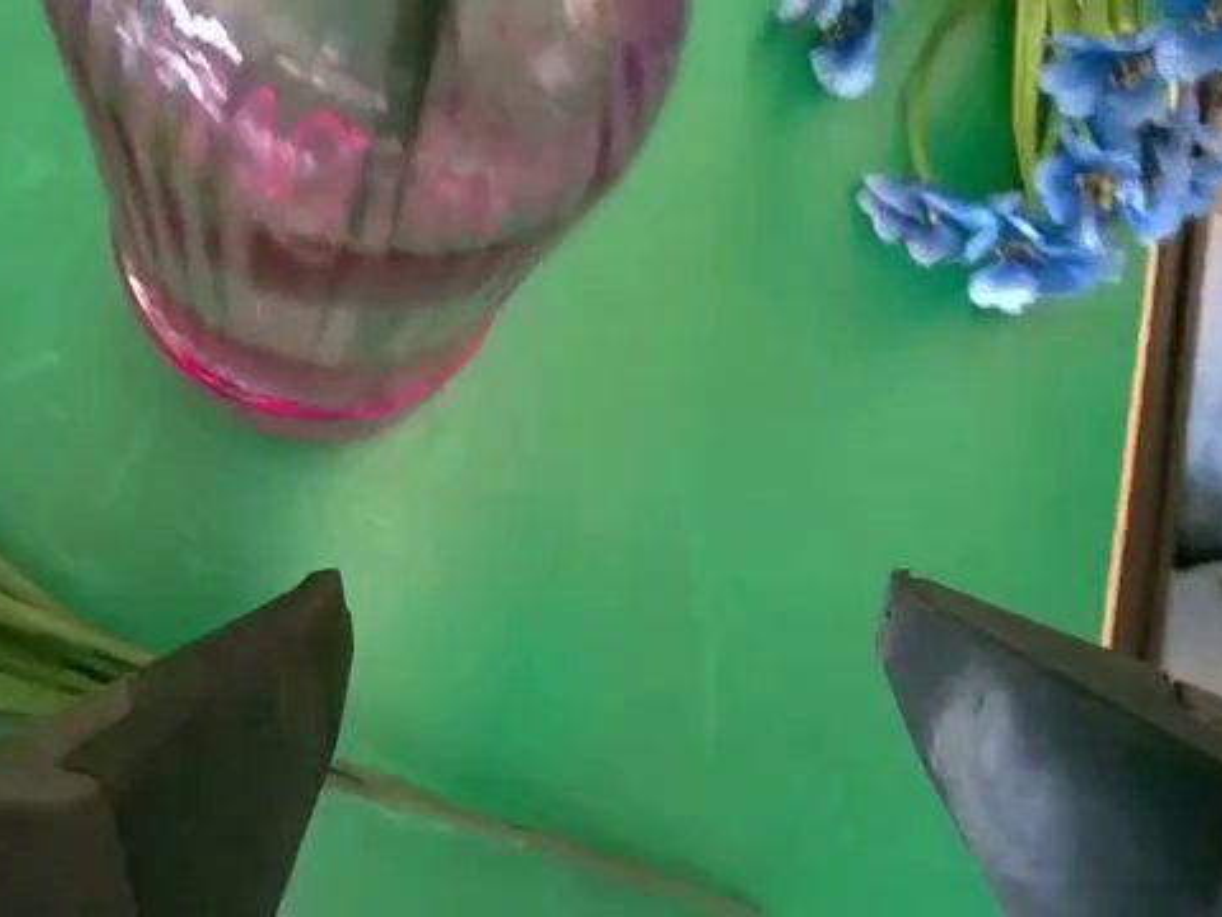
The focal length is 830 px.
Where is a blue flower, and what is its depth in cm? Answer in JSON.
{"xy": [945, 227], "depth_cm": 20.4}
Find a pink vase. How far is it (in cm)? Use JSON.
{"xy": [357, 149], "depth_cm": 6.6}
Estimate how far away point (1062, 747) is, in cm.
7.4
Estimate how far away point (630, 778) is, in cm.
16.5
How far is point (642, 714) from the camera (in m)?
0.167
